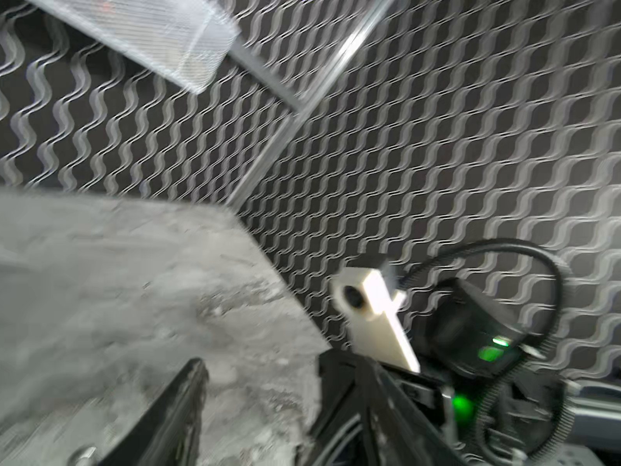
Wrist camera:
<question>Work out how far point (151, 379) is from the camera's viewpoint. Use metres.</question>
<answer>approx. 0.361 metres</answer>
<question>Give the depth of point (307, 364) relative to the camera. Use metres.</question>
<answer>approx. 0.635 metres</answer>
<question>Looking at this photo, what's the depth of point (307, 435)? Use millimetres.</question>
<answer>approx. 170 millimetres</answer>
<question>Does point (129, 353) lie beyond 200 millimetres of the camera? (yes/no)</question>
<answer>yes</answer>
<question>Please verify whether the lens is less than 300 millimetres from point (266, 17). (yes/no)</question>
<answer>no</answer>
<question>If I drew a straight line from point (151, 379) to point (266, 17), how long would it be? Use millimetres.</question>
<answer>approx. 640 millimetres</answer>
